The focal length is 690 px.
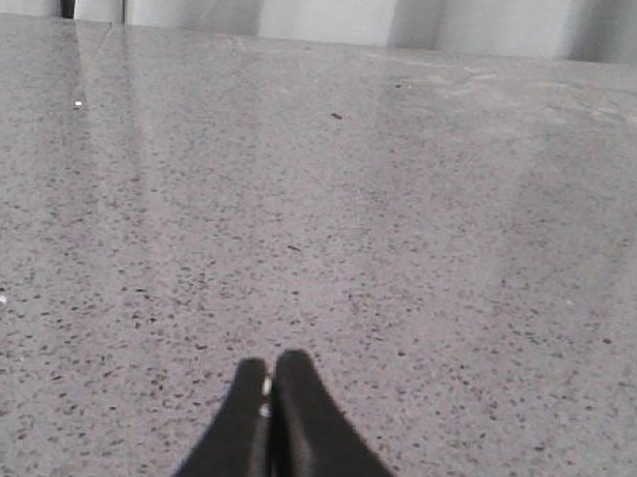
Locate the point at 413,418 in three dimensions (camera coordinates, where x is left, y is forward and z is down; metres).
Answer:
(-0.029, 0.220, 0.056)

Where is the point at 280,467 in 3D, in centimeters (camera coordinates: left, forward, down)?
(0.5, 8.9, 2.9)

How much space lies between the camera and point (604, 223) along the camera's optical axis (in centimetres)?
36.2

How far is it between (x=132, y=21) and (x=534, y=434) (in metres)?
0.492

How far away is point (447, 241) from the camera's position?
12.69 inches

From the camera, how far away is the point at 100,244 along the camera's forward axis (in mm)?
279

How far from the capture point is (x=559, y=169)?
0.417 m

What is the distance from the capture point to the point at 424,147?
16.60 inches

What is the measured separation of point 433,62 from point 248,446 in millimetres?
550

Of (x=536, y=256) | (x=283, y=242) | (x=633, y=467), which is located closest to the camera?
(x=633, y=467)

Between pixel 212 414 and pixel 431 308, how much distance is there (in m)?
0.104

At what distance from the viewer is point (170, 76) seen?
0.476 metres

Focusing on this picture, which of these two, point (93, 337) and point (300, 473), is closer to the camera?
point (300, 473)

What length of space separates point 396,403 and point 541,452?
0.145 feet

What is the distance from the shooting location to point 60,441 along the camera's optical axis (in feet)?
0.625

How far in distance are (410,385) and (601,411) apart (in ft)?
0.205

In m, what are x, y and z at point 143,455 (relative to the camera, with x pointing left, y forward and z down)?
(0.049, 0.191, 0.060)

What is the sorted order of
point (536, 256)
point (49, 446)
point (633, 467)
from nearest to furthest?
1. point (49, 446)
2. point (633, 467)
3. point (536, 256)

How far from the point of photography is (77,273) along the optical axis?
25.9 cm

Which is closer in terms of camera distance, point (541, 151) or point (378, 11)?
point (541, 151)

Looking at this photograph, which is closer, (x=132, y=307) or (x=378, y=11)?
(x=132, y=307)

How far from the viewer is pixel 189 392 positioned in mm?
214

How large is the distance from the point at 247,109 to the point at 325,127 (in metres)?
0.054
